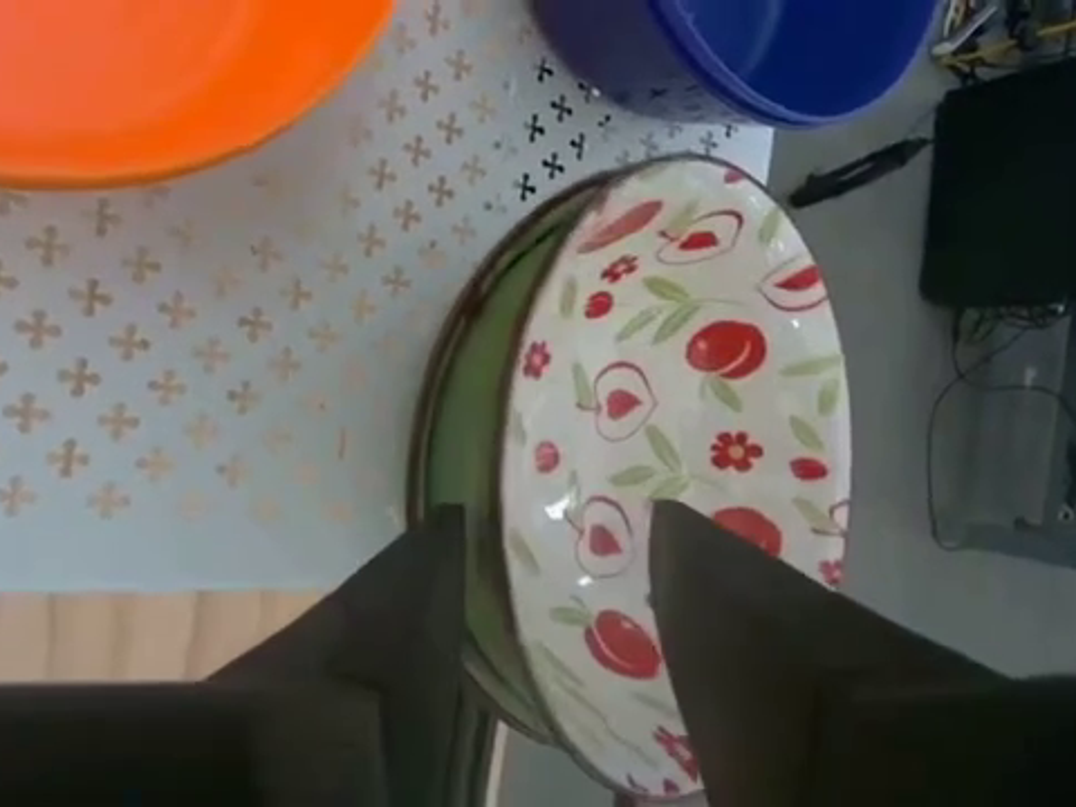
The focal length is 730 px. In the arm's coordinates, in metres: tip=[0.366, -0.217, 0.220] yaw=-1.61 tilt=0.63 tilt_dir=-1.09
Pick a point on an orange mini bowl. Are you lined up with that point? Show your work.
Orange mini bowl: at (30, 93)
Going straight down, the gripper lands at: (360, 464)
Offset right in the picture ≈ -0.066 m
Offset up in the picture ≈ 0.073 m
Picture right, in the arm's axes = (cos(yaw), sin(yaw)) = (cos(-1.61), sin(-1.61)) = (-0.039, -0.999)
Picture up, in the arm's axes = (-sin(yaw), cos(yaw)) = (0.999, -0.039)
Move = offset right × picture right + offset up × picture up = -0.066 × (-0.039, -0.999) + 0.073 × (0.999, -0.039) = (0.076, 0.063) m
Target = tip + move = (0.366, -0.217) + (0.076, 0.063) = (0.442, -0.154) m
Distance to move = √(0.076² + 0.063²) = 0.099 m
Lined up (within 0.02 m)? 0.099 ≥ 0.02, so no
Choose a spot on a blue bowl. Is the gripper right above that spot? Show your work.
Blue bowl: at (781, 63)
Going straight down, the gripper lands at: (360, 464)
Offset right in the picture ≈ 0.131 m
Offset up in the picture ≈ 0.117 m
Picture right, in the arm's axes = (cos(yaw), sin(yaw)) = (cos(-1.61), sin(-1.61)) = (-0.039, -0.999)
Picture up, in the arm's axes = (-sin(yaw), cos(yaw)) = (0.999, -0.039)
Move = offset right × picture right + offset up × picture up = 0.131 × (-0.039, -0.999) + 0.117 × (0.999, -0.039) = (0.112, -0.135) m
Target = tip + move = (0.366, -0.217) + (0.112, -0.135) = (0.478, -0.352) m
Distance to move = √(0.112² + (-0.135)²) = 0.175 m
Lined up (within 0.02 m)? 0.175 ≥ 0.02, so no
